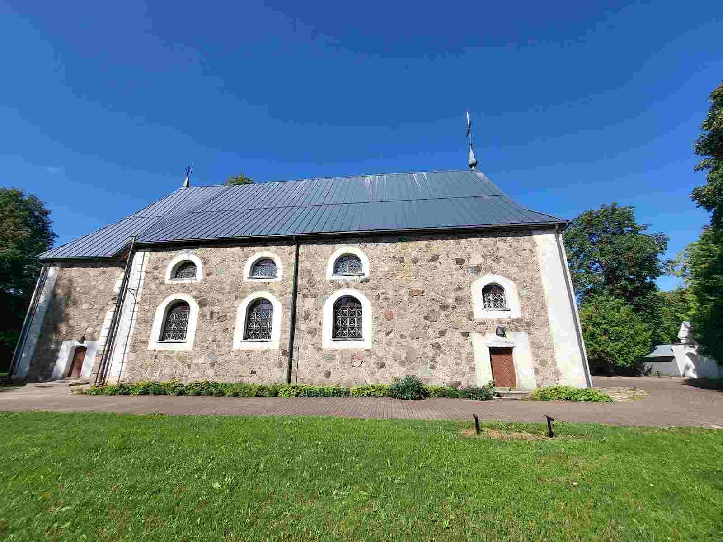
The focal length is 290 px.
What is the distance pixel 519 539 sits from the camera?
2836mm

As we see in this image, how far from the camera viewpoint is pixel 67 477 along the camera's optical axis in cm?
402

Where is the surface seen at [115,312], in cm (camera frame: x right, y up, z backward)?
(-1155, -194, -1361)

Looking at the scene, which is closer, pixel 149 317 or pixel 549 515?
pixel 549 515

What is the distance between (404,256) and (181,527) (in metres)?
11.3

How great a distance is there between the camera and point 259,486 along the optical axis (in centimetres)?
379

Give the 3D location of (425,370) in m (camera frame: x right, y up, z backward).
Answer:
(2.58, -3.99, -11.62)

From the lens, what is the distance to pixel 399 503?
3.39 metres

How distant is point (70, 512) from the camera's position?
3188 mm

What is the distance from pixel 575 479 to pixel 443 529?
2399mm

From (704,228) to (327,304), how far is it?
22.4 metres

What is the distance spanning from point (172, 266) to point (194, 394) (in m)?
6.23

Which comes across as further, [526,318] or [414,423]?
[526,318]

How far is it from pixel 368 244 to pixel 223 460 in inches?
399

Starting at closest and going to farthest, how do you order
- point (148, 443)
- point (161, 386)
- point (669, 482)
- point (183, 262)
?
1. point (669, 482)
2. point (148, 443)
3. point (161, 386)
4. point (183, 262)

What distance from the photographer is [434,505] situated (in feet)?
11.1

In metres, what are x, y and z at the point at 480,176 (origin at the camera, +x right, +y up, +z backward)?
(7.36, 5.83, -17.97)

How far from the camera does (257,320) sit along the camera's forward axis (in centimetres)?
1300

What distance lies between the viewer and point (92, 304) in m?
15.1

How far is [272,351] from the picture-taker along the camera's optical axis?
1230cm

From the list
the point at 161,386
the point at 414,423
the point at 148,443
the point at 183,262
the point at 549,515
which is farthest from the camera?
the point at 183,262

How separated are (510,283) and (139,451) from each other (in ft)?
41.7

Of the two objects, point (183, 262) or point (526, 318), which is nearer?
point (526, 318)
